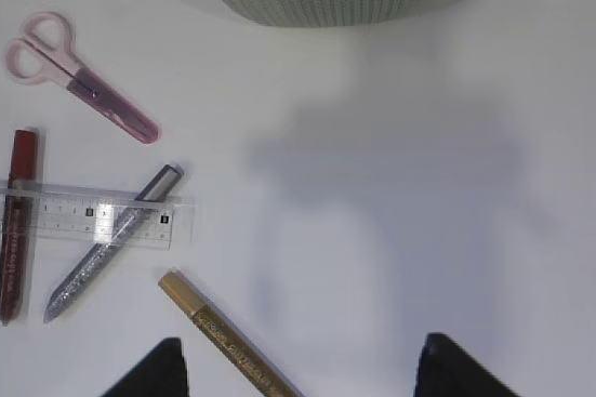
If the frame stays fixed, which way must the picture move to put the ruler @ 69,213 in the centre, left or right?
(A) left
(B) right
B
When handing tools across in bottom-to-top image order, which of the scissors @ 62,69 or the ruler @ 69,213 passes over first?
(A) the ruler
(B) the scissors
A
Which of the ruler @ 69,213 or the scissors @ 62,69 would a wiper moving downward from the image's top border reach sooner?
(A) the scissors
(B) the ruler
A
